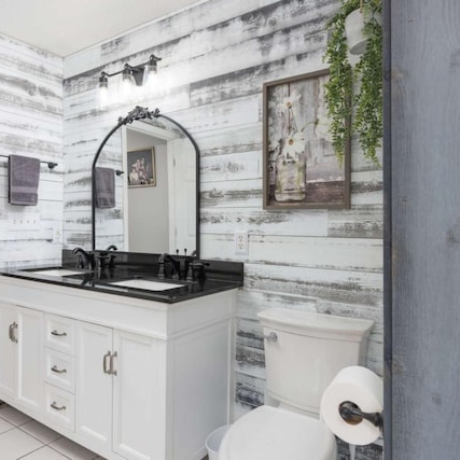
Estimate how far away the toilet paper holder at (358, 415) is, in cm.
86.9
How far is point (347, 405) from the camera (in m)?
0.882
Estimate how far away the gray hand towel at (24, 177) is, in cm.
263.5
